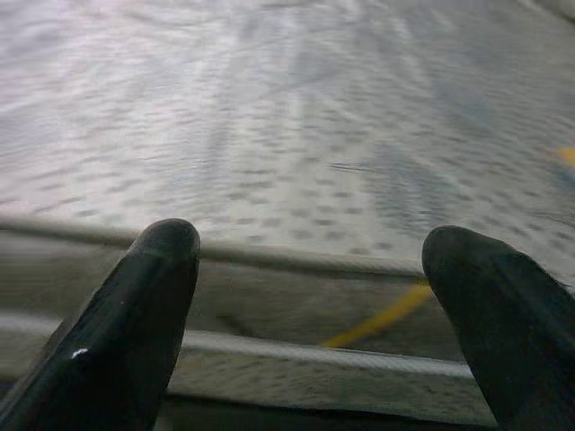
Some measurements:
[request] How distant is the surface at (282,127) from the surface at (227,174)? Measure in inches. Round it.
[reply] My estimate is 2 in.
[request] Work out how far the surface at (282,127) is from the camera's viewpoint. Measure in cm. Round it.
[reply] Its depth is about 24 cm.
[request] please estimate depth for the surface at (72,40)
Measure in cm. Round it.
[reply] I'd say 31 cm.
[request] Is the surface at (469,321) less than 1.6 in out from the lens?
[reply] No
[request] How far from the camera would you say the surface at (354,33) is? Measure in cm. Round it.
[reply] About 35 cm from the camera.
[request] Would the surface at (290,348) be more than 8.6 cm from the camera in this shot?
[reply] Yes
